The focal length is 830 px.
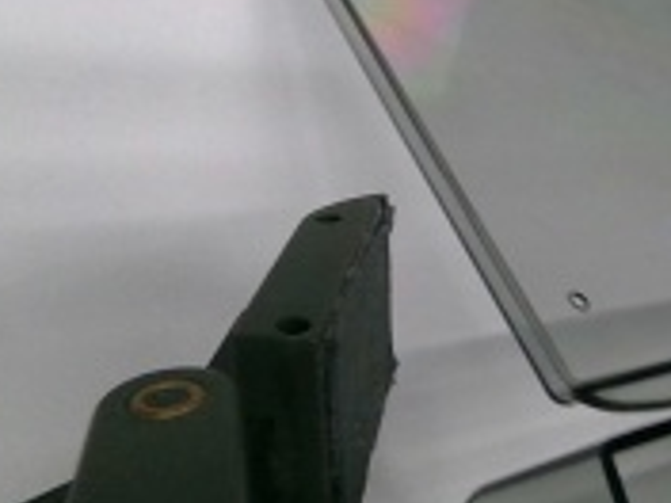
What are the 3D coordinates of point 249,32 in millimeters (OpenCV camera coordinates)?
(-14, -39, 155)

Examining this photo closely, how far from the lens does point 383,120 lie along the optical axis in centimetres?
16.0

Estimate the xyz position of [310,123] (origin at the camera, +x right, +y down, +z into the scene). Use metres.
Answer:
(-0.004, -0.023, 0.153)

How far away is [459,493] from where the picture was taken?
0.135 meters

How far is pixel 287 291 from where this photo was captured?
74mm

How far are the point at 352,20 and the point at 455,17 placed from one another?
37 millimetres

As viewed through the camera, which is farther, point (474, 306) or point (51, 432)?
point (474, 306)

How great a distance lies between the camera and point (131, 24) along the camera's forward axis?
147mm

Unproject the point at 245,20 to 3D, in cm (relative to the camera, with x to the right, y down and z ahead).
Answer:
(-1.5, -4.1, 15.6)

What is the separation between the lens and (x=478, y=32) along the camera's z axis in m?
0.169

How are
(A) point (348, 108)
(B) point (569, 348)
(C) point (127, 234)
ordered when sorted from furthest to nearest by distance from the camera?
1. (A) point (348, 108)
2. (C) point (127, 234)
3. (B) point (569, 348)

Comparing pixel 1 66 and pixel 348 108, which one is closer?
pixel 1 66

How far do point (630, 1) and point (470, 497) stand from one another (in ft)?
0.437

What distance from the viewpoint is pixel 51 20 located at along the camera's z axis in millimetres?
141

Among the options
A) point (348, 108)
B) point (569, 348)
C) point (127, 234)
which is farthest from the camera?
point (348, 108)

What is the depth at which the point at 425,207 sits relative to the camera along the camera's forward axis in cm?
15.5

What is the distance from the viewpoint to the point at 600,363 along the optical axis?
103 millimetres

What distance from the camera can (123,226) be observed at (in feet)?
0.434

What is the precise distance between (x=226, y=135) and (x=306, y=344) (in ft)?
0.280

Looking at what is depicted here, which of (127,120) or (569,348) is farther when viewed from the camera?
(127,120)

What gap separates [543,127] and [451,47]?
0.024 metres

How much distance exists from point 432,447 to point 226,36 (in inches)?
3.16

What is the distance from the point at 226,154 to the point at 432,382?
0.051 metres
